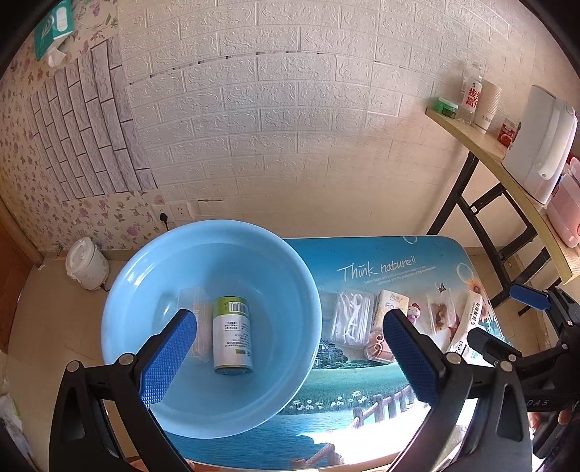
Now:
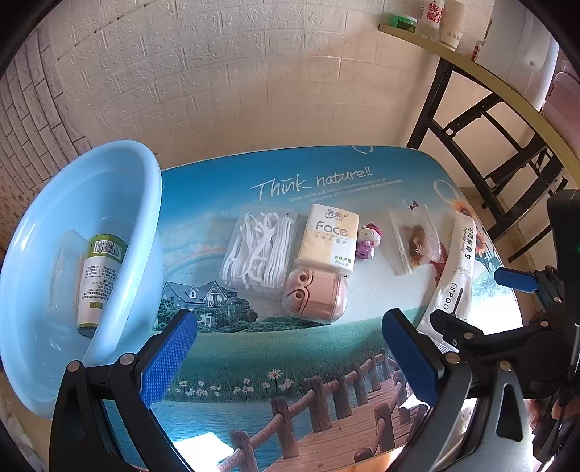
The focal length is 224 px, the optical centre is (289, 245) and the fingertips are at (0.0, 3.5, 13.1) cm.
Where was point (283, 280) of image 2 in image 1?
[366, 338]
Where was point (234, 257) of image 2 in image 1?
[336, 322]
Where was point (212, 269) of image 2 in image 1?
[323, 329]
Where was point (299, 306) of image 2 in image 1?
[376, 354]
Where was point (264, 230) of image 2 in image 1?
[354, 306]
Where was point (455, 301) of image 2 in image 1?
[461, 352]
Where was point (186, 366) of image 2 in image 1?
[300, 391]
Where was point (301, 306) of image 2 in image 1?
[377, 354]
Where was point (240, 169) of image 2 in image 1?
[327, 252]
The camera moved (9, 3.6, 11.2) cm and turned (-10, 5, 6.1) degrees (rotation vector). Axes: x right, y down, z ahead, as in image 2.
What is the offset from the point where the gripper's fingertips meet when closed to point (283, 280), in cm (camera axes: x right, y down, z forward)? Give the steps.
Match in image 1: (366, 338)
Lens distortion: too large to triangulate
Estimated depth ~ 16.7 cm
Right of the camera = (x - centre x) * depth / focal length = (283 - 289) * 16.7 / 224 = -0.4 cm
Down from the camera = (y - centre y) * depth / focal length = (280 - 245) * 16.7 / 224 = 2.6 cm
Offset = (right, down, depth) - fingertips = (-0.4, 2.6, 16.7) - (0.0, 3.5, 13.1) = (-0.4, -0.9, 3.6) cm
Would the fingertips close on that exact spot? no
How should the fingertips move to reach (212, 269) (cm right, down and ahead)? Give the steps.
Match in image 1: (323, 329)
Lens distortion: small
With the camera's turn undone = (323, 329) rotated by (10, -5, -6.1) degrees = (308, 283)
Shift in x = 308 - 212 = 96 px
Pixels from centre = 308 - 289 = 19 px
Depth = (focal length * move right - pixels from centre * move ahead) / shift = (224 * 9 - 19 * 11.2) / 96 = (2016 - 212.8) / 96 = 1803.2 / 96 = 18.8 cm
Right of the camera ~ -6.8 cm
Down from the camera ~ 2.1 cm
Offset = (right, down, depth) - fingertips = (-6.8, 2.1, 18.8) - (0.0, 3.5, 13.1) = (-6.8, -1.4, 5.7) cm
Would the fingertips close on that exact spot? no
